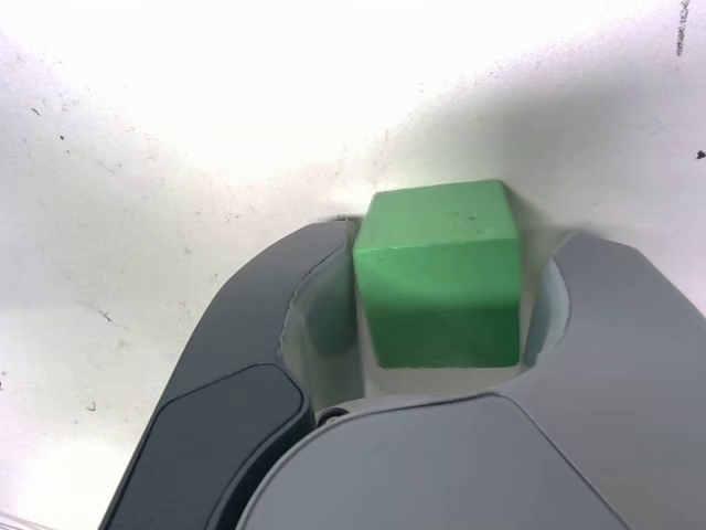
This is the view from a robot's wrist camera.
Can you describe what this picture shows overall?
A green cube sits between the two dark grey fingers of a gripper, seen from close up. Behind it is a pale surface with small dark specks and scuffs, and part of it is very brightly lit.
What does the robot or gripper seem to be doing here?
It seems to be picking up or placing a small block.
Would the point at (217, 421) be more than 6.5 in from the camera in this shot? Return a boolean.
False
I want the one farther from the camera, the point at (672, 25) or the point at (92, 328).
The point at (92, 328) is further.
Is the green cube at (440, 277) located more distant from the camera compared to the point at (95, 381)? Return a boolean.
False
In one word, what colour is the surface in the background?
White
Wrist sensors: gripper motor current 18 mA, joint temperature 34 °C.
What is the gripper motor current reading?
18 mA
Compute the norm of the vector from the green cube at (440, 277) to the point at (299, 199). I need it in inches.
About 2.5 in.
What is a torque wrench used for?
It is used to tighten a bolt or nut to a set amount of torque.
